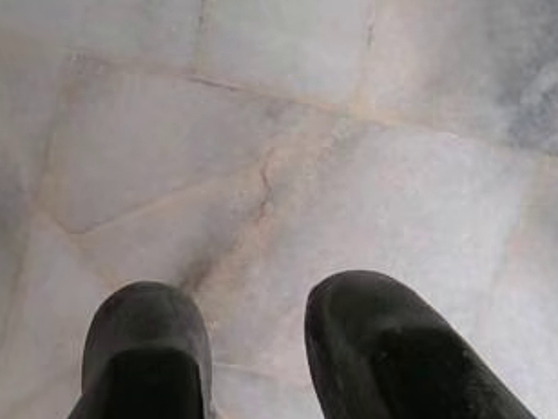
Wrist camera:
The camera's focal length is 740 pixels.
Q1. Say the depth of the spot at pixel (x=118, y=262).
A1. 63.5 cm

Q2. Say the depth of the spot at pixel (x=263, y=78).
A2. 66.7 cm

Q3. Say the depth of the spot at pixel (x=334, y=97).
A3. 67.3 cm

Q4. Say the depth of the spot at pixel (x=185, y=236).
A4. 64.5 cm

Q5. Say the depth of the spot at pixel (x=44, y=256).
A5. 62.8 cm

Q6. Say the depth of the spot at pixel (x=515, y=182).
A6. 68.5 cm

